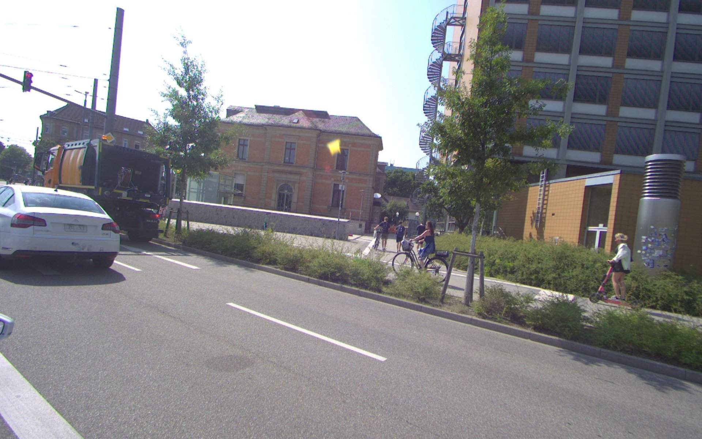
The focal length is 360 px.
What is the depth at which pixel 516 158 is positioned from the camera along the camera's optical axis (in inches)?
284

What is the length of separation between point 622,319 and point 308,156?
38173 millimetres

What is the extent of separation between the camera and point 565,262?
11737 mm

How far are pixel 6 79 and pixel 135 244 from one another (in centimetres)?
1051

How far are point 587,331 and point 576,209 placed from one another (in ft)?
51.9

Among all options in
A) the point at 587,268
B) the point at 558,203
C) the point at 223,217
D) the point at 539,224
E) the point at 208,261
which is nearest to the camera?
the point at 208,261

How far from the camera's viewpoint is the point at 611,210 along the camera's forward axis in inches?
765

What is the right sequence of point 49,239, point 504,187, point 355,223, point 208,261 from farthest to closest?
point 355,223 → point 208,261 → point 504,187 → point 49,239

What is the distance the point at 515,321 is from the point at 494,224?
26.7m

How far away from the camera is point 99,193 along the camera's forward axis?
1073 cm

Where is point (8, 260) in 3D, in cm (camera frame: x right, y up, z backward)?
(-567, -50, -595)

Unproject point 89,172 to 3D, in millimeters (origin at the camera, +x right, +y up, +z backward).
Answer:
(-8203, 1710, -11246)

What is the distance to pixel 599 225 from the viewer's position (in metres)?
19.5

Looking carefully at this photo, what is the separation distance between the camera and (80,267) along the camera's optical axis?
728 cm

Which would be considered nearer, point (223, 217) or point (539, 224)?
point (539, 224)

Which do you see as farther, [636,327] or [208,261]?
[208,261]

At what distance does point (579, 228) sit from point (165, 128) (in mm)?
20776

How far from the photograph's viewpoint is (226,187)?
35630 millimetres

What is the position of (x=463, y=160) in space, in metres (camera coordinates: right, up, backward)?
(2.43, 1.46, -7.92)

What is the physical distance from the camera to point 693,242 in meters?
16.5

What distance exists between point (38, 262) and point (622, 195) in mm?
21438

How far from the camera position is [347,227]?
2350 centimetres

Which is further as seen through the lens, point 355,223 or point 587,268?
point 355,223
